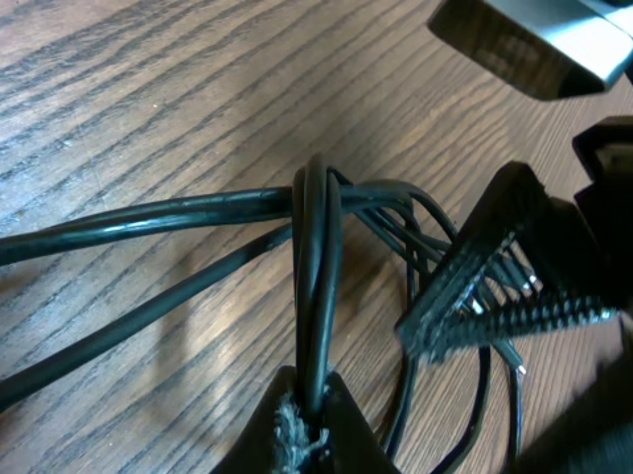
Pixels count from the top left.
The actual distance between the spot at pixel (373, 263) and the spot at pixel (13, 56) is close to 14.6 cm.
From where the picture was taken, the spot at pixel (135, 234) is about 12.3 cm away.
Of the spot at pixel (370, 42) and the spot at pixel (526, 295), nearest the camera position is the spot at pixel (526, 295).
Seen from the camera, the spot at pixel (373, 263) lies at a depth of 19.3 cm.
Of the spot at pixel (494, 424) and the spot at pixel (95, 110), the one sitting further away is the spot at pixel (494, 424).
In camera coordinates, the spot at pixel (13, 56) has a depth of 11.4 cm.
